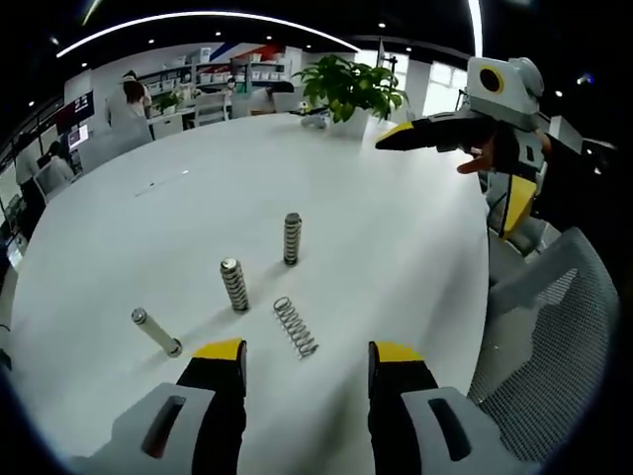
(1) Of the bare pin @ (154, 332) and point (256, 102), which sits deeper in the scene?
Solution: Point (256, 102), it's more distant.
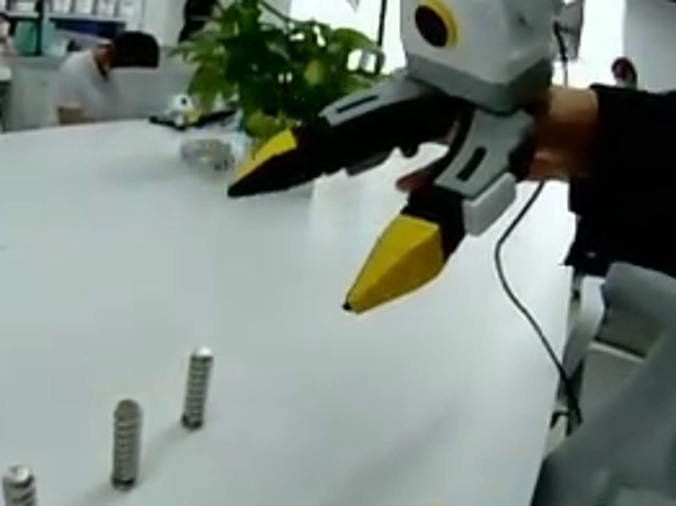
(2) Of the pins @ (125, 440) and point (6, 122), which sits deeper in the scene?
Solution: Point (6, 122), it's more distant.
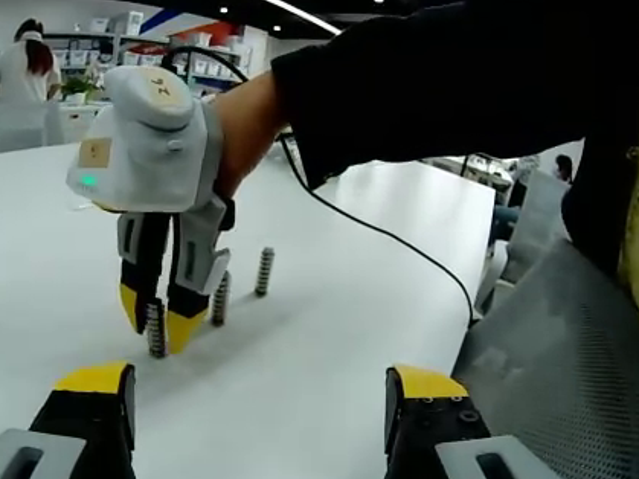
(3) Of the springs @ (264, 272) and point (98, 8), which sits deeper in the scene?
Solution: Point (98, 8), it's more distant.
